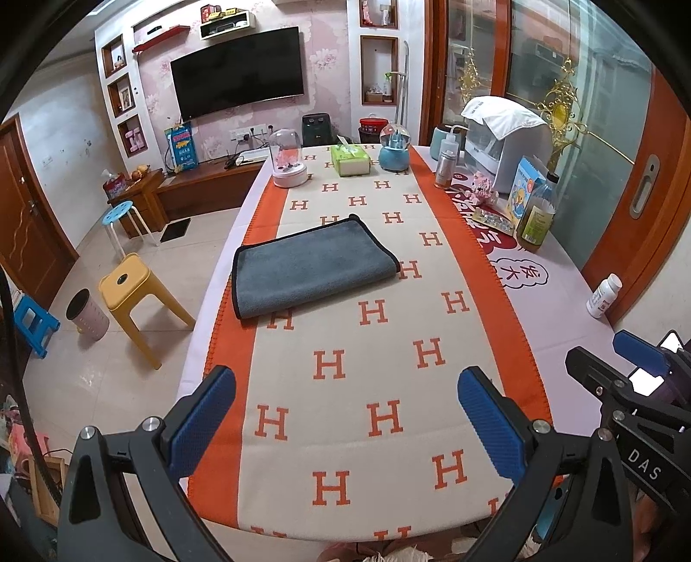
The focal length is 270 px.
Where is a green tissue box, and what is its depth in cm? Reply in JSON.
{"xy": [349, 162], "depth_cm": 71.4}
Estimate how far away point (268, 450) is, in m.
0.289
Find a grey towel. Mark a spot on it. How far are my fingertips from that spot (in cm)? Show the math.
Where the fingertips would meet: at (343, 362), depth: about 13.1 cm
Grey towel: at (286, 272), depth: about 47.4 cm
Forward = object depth - fingertip depth = 47.4 - 13.1 = 34.3 cm
Right of the fingertips: about -10.3 cm
Down from the fingertips: about -7.2 cm
Distance = sqrt(forward^2 + right^2 + down^2) = sqrt(34.3^2 + (-10.3)^2 + (-7.2)^2) = 36.5 cm
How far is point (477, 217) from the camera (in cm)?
59.9
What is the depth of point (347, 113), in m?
1.829
